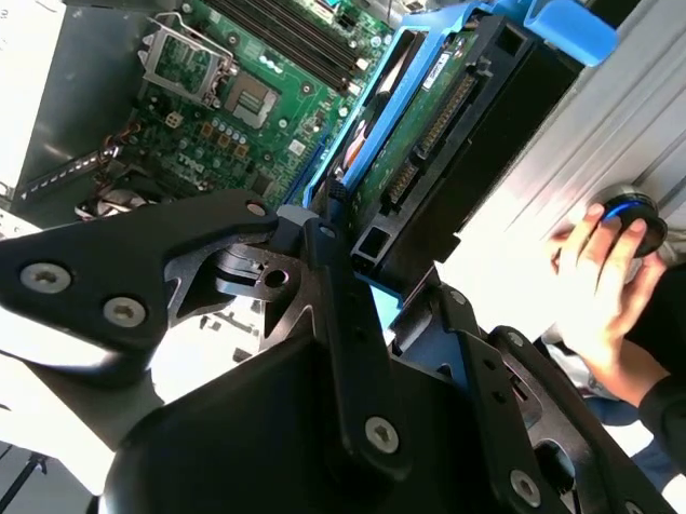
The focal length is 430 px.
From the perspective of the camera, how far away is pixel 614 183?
43.8 centimetres

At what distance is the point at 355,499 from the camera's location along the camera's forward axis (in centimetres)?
6.2

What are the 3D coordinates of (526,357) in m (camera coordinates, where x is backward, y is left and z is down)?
(-0.114, -0.049, 0.027)

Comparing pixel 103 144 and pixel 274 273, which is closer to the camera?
pixel 274 273

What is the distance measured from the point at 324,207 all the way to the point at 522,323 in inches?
17.82

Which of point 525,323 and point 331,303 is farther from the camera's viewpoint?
point 525,323

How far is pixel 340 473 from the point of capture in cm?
6.2

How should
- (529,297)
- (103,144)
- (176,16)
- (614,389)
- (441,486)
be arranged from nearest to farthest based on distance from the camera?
(441,486)
(176,16)
(103,144)
(529,297)
(614,389)

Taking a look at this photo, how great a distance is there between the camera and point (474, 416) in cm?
8.1

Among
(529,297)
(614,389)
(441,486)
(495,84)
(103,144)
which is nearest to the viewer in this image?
(441,486)

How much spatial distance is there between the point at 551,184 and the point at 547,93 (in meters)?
0.380

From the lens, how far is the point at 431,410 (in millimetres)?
84

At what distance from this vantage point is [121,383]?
0.067 meters

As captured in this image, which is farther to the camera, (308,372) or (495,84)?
(495,84)

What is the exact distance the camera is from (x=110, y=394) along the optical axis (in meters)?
0.066

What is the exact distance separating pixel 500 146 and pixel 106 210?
30.5 centimetres

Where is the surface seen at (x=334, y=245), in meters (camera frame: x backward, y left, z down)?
(-0.113, 0.002, -0.003)

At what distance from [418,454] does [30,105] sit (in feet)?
1.004

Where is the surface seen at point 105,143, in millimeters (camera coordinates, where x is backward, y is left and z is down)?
(-384, 216, -103)

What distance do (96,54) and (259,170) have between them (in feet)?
0.543

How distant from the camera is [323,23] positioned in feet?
1.167

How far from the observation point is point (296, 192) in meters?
0.428
